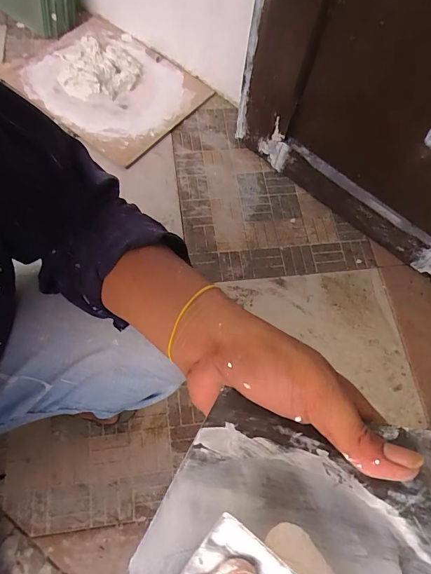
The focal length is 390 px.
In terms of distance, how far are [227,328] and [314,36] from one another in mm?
669

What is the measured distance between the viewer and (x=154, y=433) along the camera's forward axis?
0.66 m

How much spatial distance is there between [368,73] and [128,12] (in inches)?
27.90

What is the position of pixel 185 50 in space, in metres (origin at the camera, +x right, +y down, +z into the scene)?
(-0.075, -0.590, 0.985)

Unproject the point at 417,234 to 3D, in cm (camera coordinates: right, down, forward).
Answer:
(38.8, -10.1, 75.9)

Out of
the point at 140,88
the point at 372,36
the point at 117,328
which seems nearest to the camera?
the point at 117,328

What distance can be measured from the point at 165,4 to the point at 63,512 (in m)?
1.14

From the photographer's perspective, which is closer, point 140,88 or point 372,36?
point 372,36

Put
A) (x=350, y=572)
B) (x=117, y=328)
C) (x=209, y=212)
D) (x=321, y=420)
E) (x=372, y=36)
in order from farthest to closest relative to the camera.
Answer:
(x=209, y=212) → (x=372, y=36) → (x=117, y=328) → (x=321, y=420) → (x=350, y=572)

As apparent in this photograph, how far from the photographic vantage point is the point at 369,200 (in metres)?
0.79

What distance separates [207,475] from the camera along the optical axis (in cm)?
18.6

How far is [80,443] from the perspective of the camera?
0.64 m

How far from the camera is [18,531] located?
593mm

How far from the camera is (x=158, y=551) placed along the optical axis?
161 mm

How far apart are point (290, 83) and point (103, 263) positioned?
56.2cm

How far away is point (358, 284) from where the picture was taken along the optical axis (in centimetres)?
80.1

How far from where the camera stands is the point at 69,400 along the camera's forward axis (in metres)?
0.38

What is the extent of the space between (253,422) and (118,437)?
1.687ft

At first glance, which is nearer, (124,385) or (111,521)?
(124,385)

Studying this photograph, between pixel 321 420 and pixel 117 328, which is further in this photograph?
pixel 117 328

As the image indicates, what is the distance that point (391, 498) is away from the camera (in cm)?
18.7

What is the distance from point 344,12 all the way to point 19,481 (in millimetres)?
867

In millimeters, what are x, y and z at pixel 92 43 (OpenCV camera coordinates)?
(-304, -604, 975)
